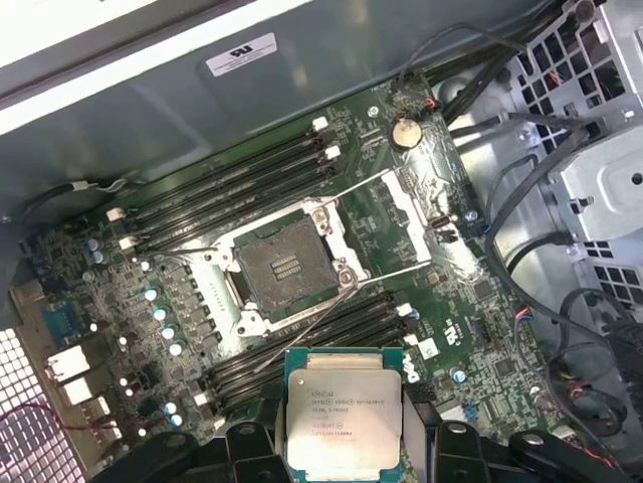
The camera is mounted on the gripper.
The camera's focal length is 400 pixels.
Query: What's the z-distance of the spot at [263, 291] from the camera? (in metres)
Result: Approximately 0.279 metres.
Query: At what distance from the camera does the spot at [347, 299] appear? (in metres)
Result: I'd estimate 0.283 metres.
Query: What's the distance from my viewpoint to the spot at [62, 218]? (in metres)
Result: Close to 0.270 metres.
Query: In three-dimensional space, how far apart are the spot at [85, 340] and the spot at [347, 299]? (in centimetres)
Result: Best guess: 17.7 centimetres.
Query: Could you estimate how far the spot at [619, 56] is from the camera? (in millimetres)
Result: Its depth is about 206 millimetres.
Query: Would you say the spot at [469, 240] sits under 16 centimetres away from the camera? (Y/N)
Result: N
